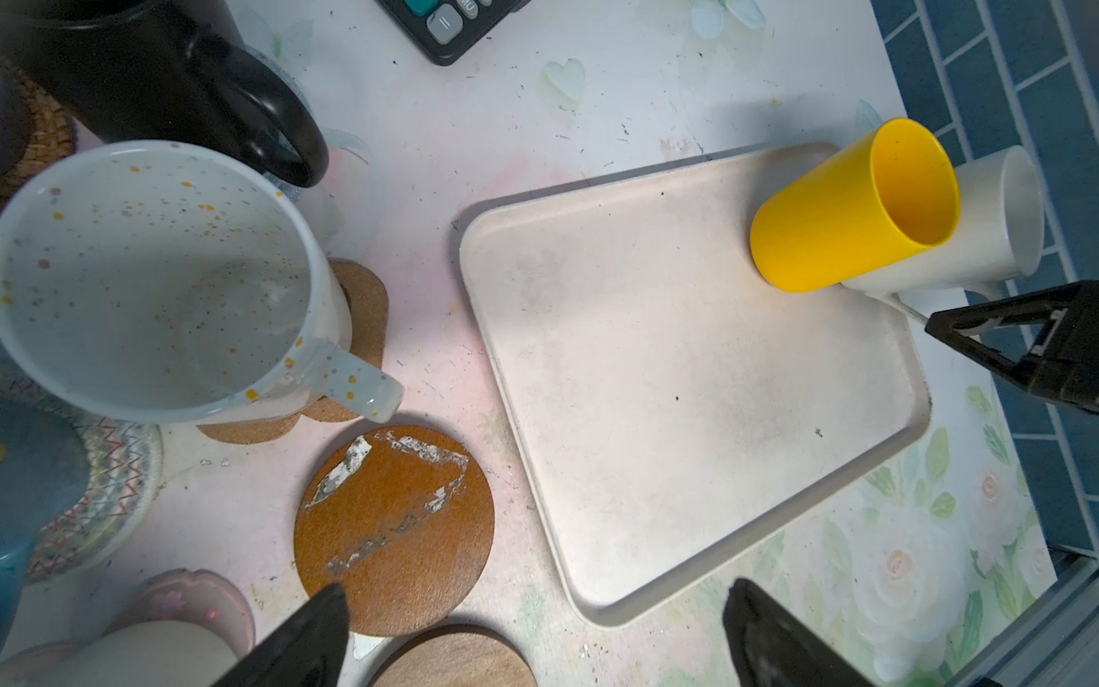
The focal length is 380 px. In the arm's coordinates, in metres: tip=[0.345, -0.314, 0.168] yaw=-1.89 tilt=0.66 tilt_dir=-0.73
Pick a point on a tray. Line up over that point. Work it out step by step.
Tray: at (654, 387)
Spot straight below the gripper: (458, 497)
Gap right in the image: about 0.144 m
Gap up in the image: about 0.067 m
Image right, in the arm's axes = (cos(yaw), sin(yaw)) = (cos(-1.89), sin(-1.89)) = (-0.314, -0.949)
Image up, in the arm's axes = (-sin(yaw), cos(yaw)) = (0.949, -0.314)
Move = gap right * image right + gap up * image up = 0.144 * (-0.314, -0.949) + 0.067 * (0.949, -0.314) = (0.018, -0.158) m
Target = tip + move = (0.345, -0.314) + (0.018, -0.158) = (0.363, -0.472) m
Length of the move = sqrt(0.018^2 + (-0.158)^2) = 0.159 m
Lined up before moving (within 0.02 m)? 0.159 >= 0.02, so no
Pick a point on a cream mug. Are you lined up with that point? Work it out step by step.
Cream mug: at (975, 238)
Spot straight below the gripper: (458, 497)
Gap right in the image: about 0.321 m
Gap up in the image: about 0.154 m
Image right, in the arm's axes = (cos(yaw), sin(yaw)) = (cos(-1.89), sin(-1.89)) = (-0.314, -0.949)
Image up, in the arm's axes = (-sin(yaw), cos(yaw)) = (0.949, -0.314)
Move = gap right * image right + gap up * image up = 0.321 * (-0.314, -0.949) + 0.154 * (0.949, -0.314) = (0.045, -0.353) m
Target = tip + move = (0.345, -0.314) + (0.045, -0.353) = (0.390, -0.667) m
Length of the move = sqrt(0.045^2 + (-0.353)^2) = 0.356 m
Lined up (within 0.02 m)? 0.356 >= 0.02, so no
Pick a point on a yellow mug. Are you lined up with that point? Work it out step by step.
Yellow mug: at (833, 226)
Spot straight below the gripper: (458, 497)
Gap right in the image: about 0.231 m
Gap up in the image: about 0.161 m
Image right, in the arm's axes = (cos(yaw), sin(yaw)) = (cos(-1.89), sin(-1.89)) = (-0.314, -0.949)
Image up, in the arm's axes = (-sin(yaw), cos(yaw)) = (0.949, -0.314)
Move = gap right * image right + gap up * image up = 0.231 * (-0.314, -0.949) + 0.161 * (0.949, -0.314) = (0.080, -0.270) m
Target = tip + move = (0.345, -0.314) + (0.080, -0.270) = (0.425, -0.584) m
Length of the move = sqrt(0.080^2 + (-0.270)^2) = 0.282 m
Lined up (within 0.02 m)? 0.282 >= 0.02, so no
